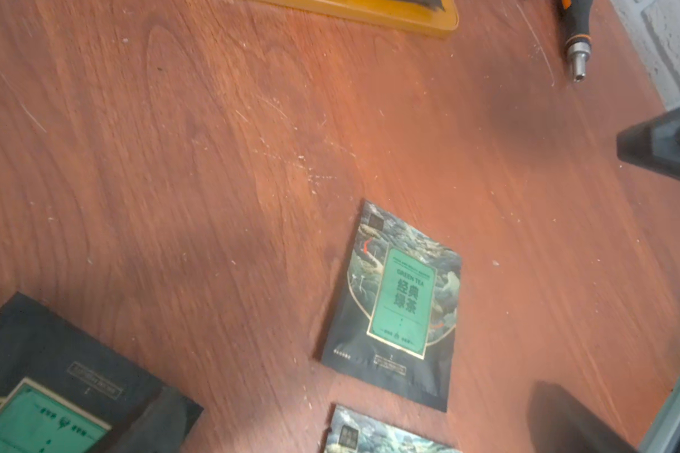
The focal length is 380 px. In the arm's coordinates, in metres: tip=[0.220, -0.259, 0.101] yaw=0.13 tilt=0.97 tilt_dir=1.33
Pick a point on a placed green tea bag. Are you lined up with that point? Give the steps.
Placed green tea bag: at (391, 336)
Going straight down, the gripper lands at: (261, 384)
Offset right in the picture ≈ 0.068 m
Offset up in the picture ≈ 0.020 m
Picture right, in the arm's axes = (cos(yaw), sin(yaw)) = (cos(0.13), sin(0.13)) = (0.992, 0.130)
Picture up, in the arm's axes = (-sin(yaw), cos(yaw)) = (-0.130, 0.992)
Move = offset right · picture right + offset up · picture up = 0.068 · (0.992, 0.130) + 0.020 · (-0.130, 0.992) = (0.065, 0.029) m
Target = tip + move = (0.220, -0.259) + (0.065, 0.029) = (0.285, -0.230) m
Length of the move = √(0.065² + 0.029²) = 0.071 m
Lined up (within 0.02 m)? 0.071 ≥ 0.02, so no
